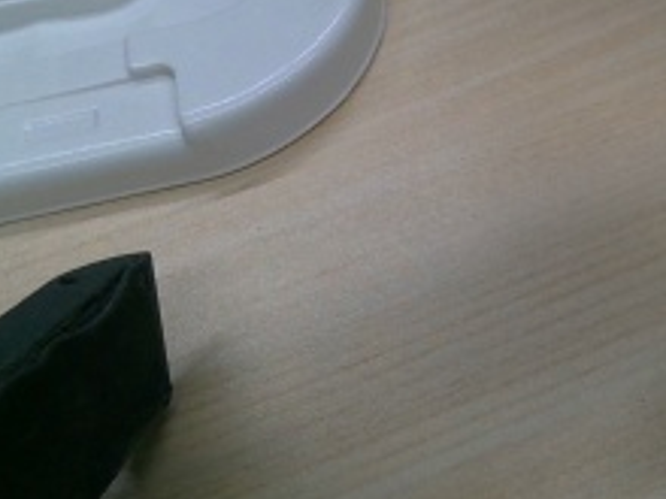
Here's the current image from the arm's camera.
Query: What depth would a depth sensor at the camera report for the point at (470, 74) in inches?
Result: 4.8 inches.
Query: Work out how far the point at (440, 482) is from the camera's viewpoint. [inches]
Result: 3.7 inches.
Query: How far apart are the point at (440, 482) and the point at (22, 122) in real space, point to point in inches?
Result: 3.5 inches.
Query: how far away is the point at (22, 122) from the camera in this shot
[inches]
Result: 4.6 inches.
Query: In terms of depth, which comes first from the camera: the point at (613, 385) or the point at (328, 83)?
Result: The point at (613, 385).
